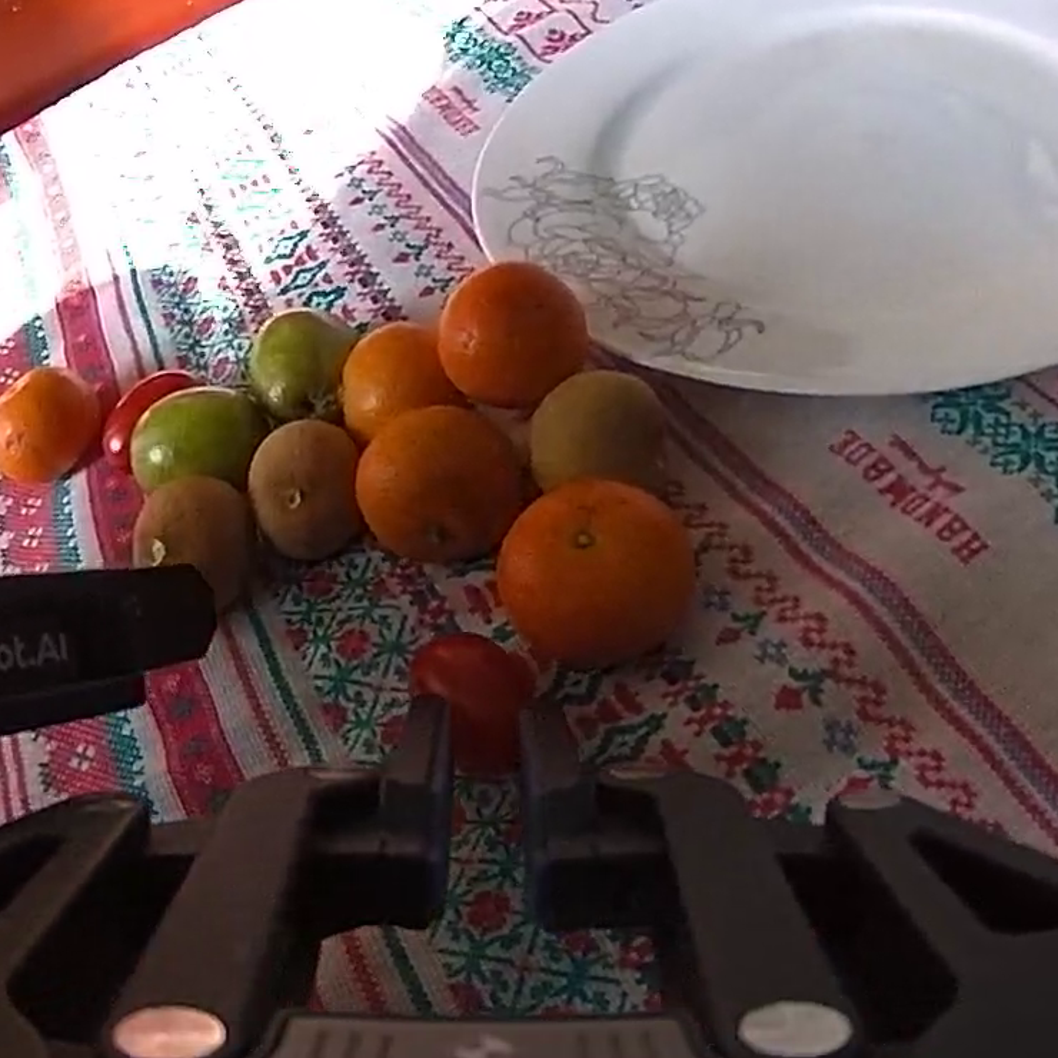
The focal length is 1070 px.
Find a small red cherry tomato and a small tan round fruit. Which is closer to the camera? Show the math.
Small red cherry tomato: pixel (133, 405), depth ≈ 25.4 cm
Small tan round fruit: pixel (308, 462), depth ≈ 21.4 cm
Depths: 21.4 < 25.4
Closer: small tan round fruit
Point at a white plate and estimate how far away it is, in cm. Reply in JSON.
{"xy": [864, 172], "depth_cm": 24.5}
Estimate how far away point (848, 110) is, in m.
0.264
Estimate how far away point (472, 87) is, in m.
0.337
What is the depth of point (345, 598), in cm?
21.3
